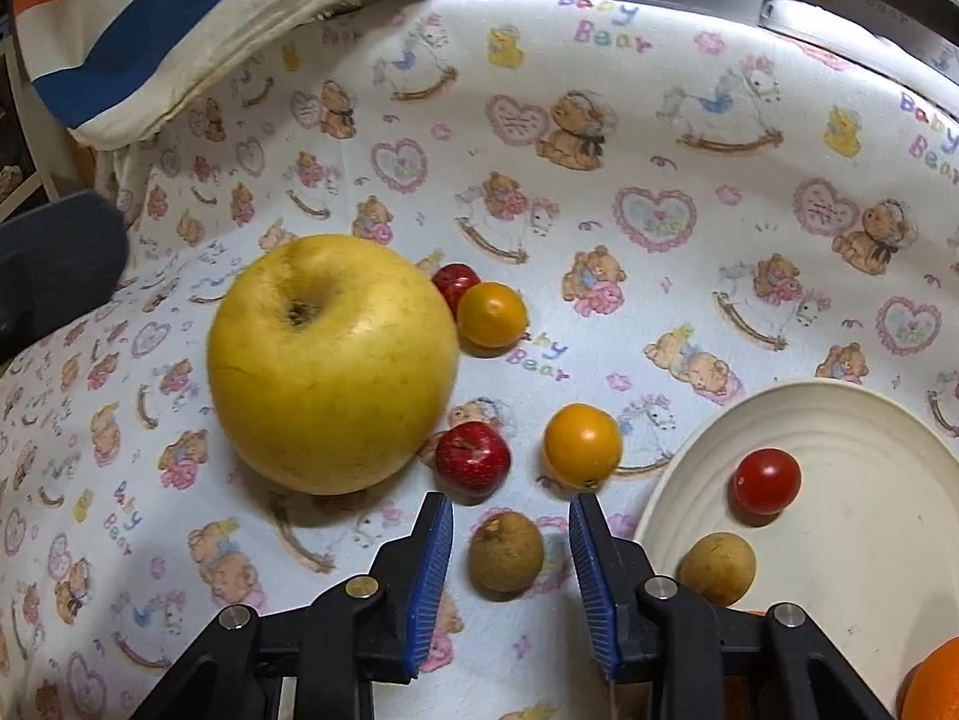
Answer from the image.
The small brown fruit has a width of 2 centimetres.
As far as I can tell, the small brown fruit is 12 centimetres from the camera.
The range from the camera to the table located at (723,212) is 15 centimetres.
